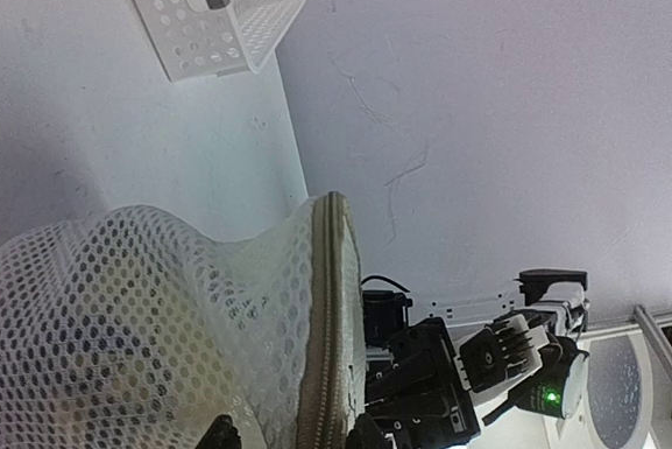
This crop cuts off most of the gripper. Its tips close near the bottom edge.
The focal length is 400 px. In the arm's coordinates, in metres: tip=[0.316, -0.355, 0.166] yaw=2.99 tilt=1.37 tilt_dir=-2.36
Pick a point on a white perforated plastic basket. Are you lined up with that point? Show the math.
White perforated plastic basket: at (217, 12)
Spot straight below the gripper: (84, 410)
Error right in the image ≈ 0.033 m
Error up in the image ≈ 0.266 m
Image right, in the arm's axes = (cos(yaw), sin(yaw)) = (cos(2.99), sin(2.99)) = (-0.989, 0.151)
Image up, in the arm's axes = (-sin(yaw), cos(yaw)) = (-0.151, -0.989)
Move = error right × image right + error up × image up = 0.033 × (-0.989, 0.151) + 0.266 × (-0.151, -0.989) = (-0.073, -0.258) m
New position = tip + move = (0.316, -0.355) + (-0.073, -0.258) = (0.243, -0.613) m
Distance to move = √((-0.073)² + (-0.258)²) = 0.268 m
Lined up (within 0.02 m)? 0.268 ≥ 0.02, so no
